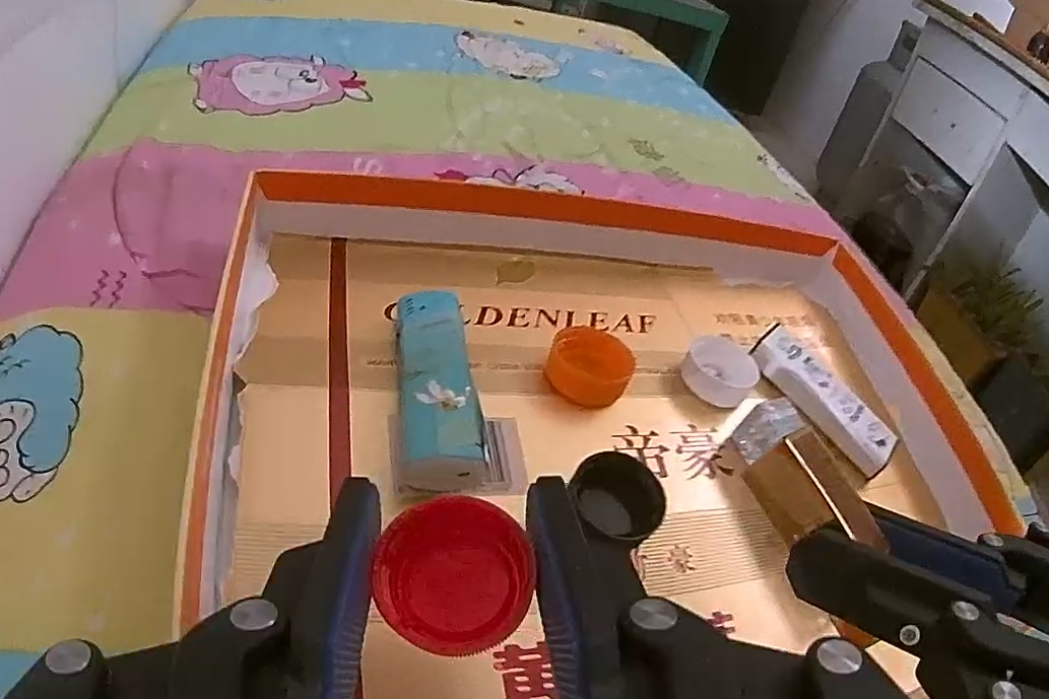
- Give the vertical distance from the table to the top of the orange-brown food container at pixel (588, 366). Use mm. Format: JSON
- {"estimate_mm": 17}
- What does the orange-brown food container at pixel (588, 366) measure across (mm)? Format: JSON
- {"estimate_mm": 29}
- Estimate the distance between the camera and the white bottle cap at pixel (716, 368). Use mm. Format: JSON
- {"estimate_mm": 222}
